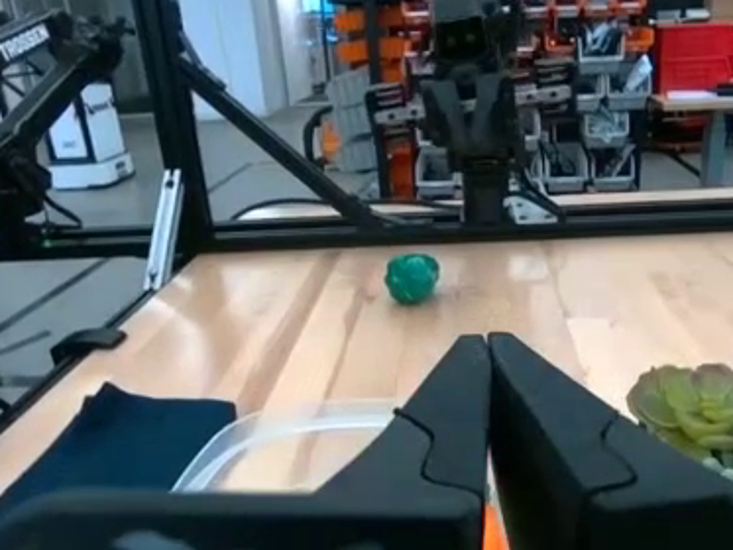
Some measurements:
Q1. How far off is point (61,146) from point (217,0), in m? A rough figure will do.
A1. Approximately 1.56 m.

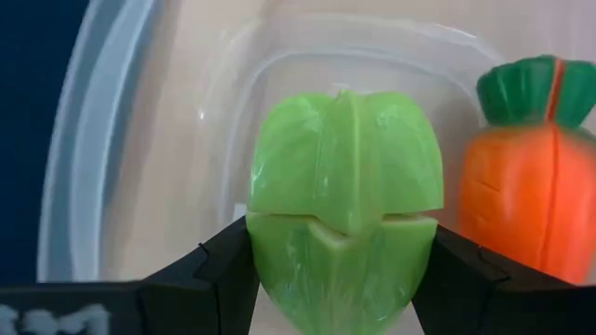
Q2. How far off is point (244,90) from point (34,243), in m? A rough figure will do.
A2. Approximately 0.11 m.

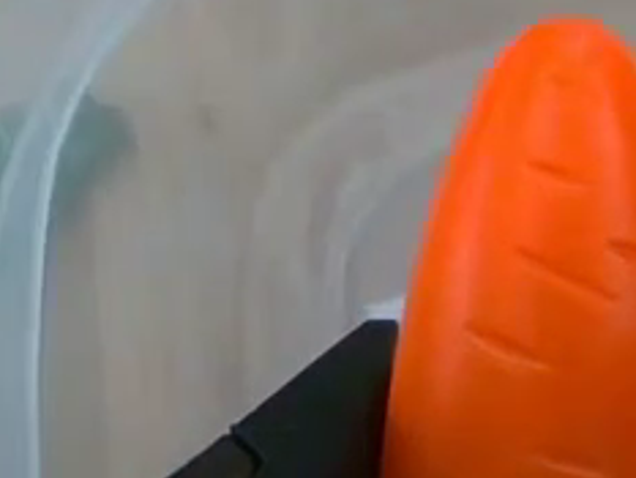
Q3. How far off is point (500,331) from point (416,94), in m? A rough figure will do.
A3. Approximately 0.07 m.

